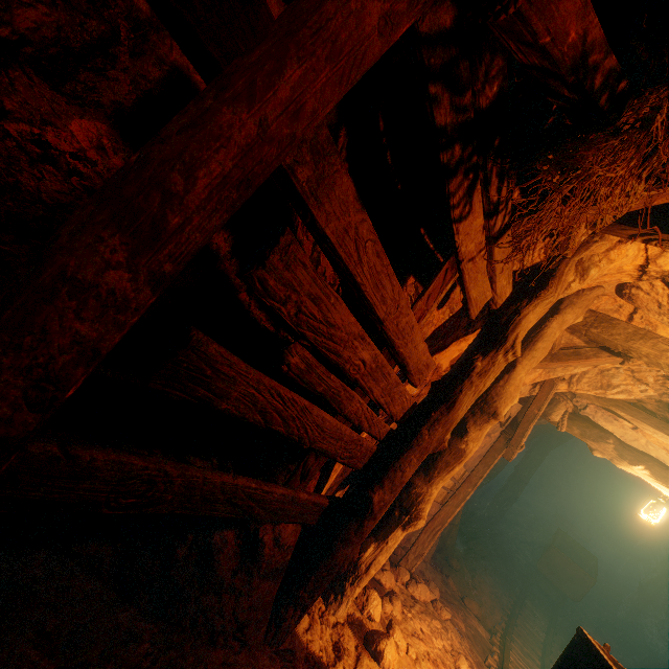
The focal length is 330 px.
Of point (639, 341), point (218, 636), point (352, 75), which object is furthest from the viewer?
point (639, 341)

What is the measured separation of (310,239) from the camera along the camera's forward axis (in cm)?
180

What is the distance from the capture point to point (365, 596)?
3709 mm

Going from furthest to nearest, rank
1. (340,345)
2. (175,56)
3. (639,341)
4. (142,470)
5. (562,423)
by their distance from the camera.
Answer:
(562,423)
(639,341)
(340,345)
(142,470)
(175,56)

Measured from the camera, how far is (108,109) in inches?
40.2

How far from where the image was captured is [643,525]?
41.0ft

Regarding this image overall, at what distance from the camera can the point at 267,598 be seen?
7.96 ft

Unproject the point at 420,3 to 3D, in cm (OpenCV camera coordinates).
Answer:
(23, -88, 89)

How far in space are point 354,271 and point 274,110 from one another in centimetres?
79

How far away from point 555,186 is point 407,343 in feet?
3.66

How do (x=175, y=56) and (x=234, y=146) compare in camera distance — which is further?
(x=175, y=56)

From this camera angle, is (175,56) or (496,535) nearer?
(175,56)

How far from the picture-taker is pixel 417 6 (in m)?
0.89

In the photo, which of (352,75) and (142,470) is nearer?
(352,75)

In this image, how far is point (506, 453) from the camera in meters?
5.75

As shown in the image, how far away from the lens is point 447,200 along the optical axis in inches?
68.4

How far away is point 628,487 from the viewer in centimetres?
1291

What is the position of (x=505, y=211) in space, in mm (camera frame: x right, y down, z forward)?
(1096, -787, 2145)

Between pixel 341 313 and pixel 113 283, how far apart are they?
1.01 metres

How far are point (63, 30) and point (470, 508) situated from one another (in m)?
13.6

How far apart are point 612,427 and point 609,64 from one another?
6791mm

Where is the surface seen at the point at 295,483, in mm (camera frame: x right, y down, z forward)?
(-267, 1015, 2279)

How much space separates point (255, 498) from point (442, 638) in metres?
4.53
